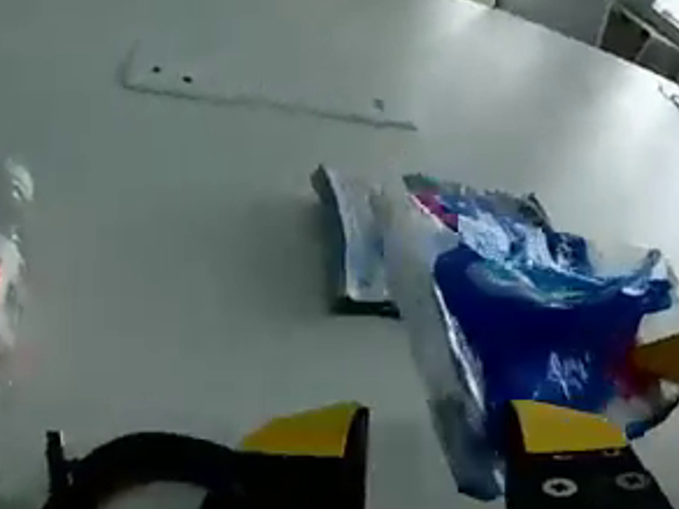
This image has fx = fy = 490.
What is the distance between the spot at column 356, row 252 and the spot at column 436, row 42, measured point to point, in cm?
50.8 cm
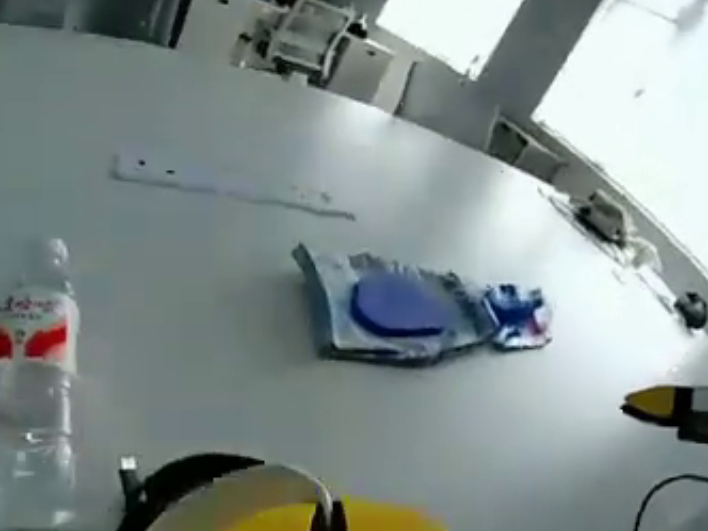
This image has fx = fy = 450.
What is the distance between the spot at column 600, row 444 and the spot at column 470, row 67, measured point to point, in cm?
331.9 cm
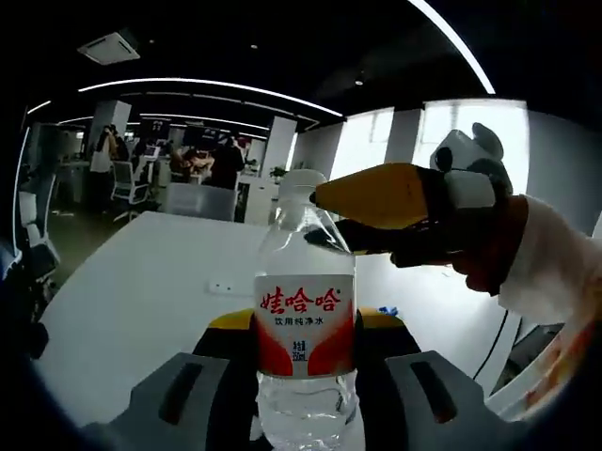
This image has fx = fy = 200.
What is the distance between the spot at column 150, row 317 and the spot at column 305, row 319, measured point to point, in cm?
43.0 cm
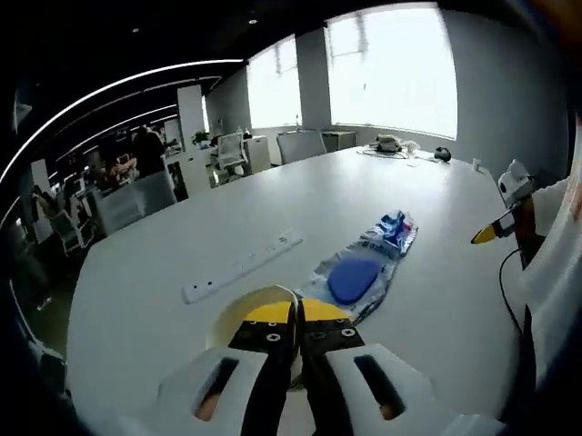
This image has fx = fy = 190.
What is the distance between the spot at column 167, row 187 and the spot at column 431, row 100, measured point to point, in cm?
247.3 cm
